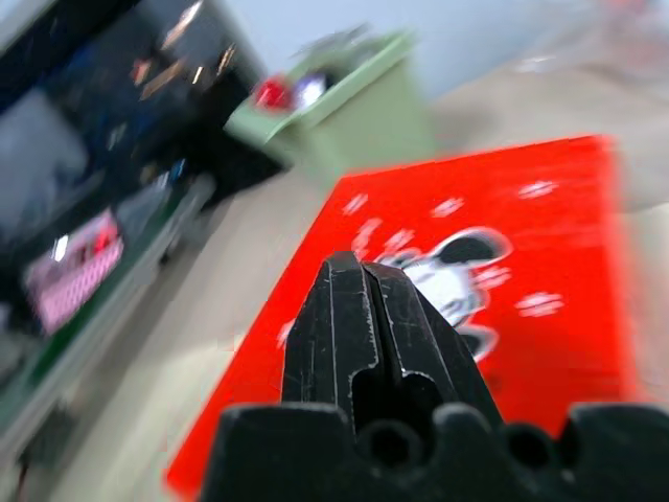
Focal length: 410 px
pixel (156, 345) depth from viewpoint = 50.5 centimeters
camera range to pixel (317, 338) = 6.7 centimeters
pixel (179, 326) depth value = 51.2 centimeters
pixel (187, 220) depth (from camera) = 66.3 centimeters
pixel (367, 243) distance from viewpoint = 21.3 centimeters
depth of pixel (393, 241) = 20.5 centimeters
